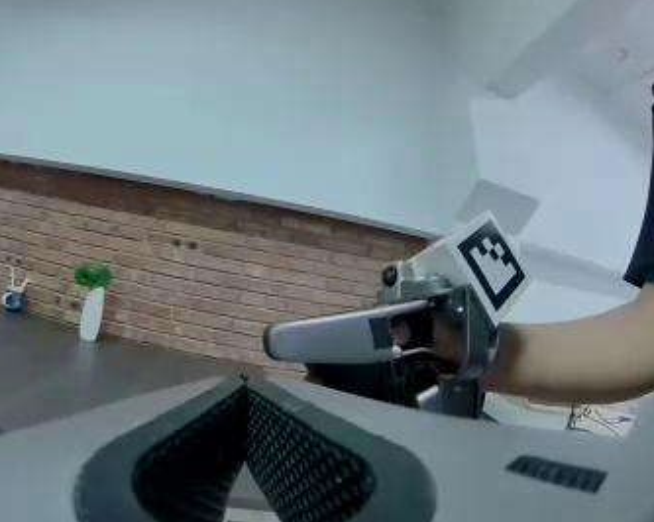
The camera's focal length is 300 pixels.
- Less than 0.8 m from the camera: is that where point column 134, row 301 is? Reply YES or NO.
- NO.
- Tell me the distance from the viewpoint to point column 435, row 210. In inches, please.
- 54.1 in.
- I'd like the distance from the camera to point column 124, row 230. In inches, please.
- 41.9 in.
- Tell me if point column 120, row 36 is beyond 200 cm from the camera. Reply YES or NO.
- NO.
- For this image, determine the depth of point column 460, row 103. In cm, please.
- 136.9 cm.
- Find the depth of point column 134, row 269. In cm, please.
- 106.7 cm.
